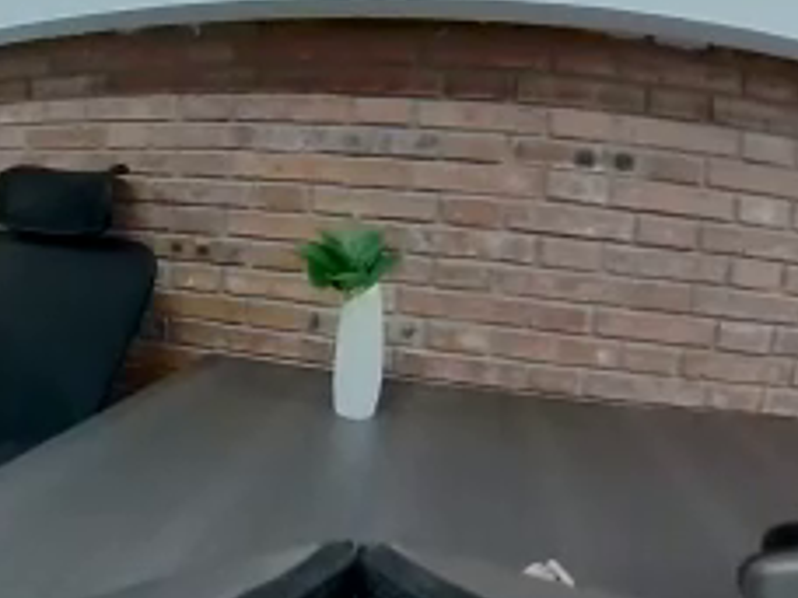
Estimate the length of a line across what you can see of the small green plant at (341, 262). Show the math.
Actual span ≈ 12.9 cm
Endpoints: (312, 283), (384, 234)
Apparent span = sqrt((384 - 312)^2 + (283 - 234)^2) = 87 px
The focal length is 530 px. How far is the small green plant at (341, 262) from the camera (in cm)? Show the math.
Distance = focal length * actual span / apparent span = 530 * 12.9 / 87 = 78.6 cm
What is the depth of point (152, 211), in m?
1.080
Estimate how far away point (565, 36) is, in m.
0.875
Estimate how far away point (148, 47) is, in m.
1.041
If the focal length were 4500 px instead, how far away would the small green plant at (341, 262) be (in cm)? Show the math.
Distance = focal length * actual span / apparent span = 4500 * 12.9 / 87 = 667.2 cm
